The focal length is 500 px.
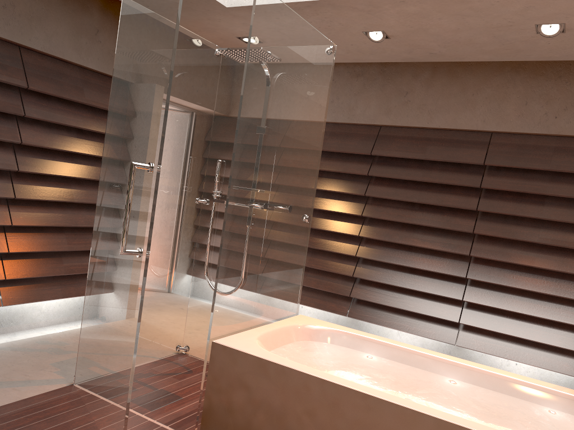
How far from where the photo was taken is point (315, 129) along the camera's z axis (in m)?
3.00

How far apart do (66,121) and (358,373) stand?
276cm

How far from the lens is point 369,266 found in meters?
4.58

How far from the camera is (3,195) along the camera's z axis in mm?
3344

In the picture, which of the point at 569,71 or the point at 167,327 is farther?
the point at 569,71

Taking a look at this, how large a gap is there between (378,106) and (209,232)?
2117 mm

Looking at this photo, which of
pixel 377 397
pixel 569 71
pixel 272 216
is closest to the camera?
pixel 377 397

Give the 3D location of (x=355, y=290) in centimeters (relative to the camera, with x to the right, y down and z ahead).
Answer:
(64, 70, 460)

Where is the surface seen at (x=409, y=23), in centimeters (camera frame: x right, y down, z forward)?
(83, -129, 336)

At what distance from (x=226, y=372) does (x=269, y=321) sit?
577 mm

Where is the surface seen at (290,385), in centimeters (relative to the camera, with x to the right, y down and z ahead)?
(2, 74, 215)

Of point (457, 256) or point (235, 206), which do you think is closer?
point (235, 206)

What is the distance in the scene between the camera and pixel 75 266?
3947 mm

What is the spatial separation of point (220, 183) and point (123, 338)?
150 cm

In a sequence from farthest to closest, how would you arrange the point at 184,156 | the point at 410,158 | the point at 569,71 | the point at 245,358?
the point at 410,158, the point at 569,71, the point at 184,156, the point at 245,358

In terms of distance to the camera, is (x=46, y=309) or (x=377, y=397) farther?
(x=46, y=309)

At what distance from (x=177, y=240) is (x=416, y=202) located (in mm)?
2178

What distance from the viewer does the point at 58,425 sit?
7.74 ft

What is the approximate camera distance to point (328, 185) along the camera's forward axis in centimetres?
477

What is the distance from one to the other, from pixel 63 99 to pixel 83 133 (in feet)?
0.97

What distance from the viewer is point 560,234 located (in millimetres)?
3814

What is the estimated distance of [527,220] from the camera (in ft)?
13.0

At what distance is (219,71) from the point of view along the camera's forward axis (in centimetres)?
352
